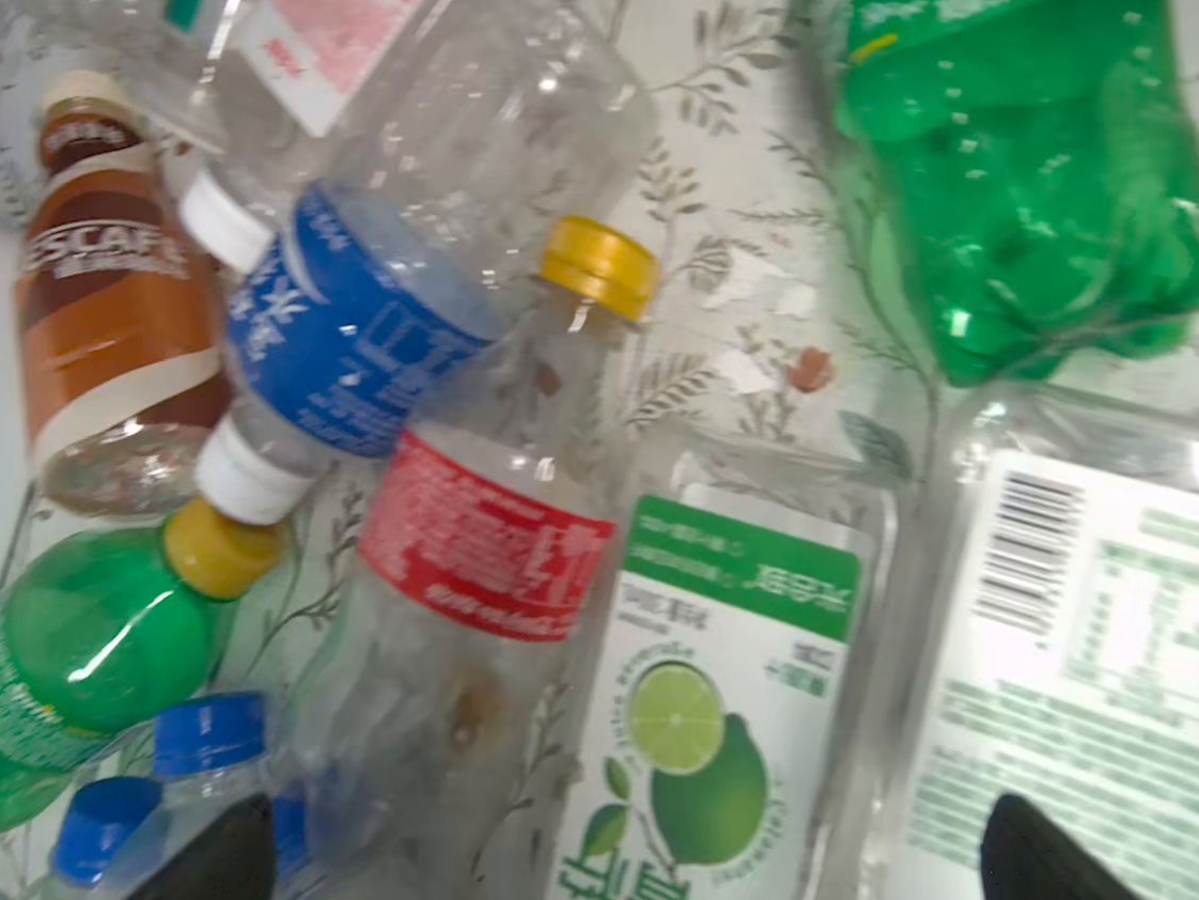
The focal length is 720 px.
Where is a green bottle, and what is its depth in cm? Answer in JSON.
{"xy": [92, 645], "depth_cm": 21.0}
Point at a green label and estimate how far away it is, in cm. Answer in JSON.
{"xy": [783, 577], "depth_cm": 15.7}
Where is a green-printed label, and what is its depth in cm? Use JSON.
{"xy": [6, 715], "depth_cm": 20.9}
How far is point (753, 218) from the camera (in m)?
0.207
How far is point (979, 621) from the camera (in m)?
0.143
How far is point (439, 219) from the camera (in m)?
0.179
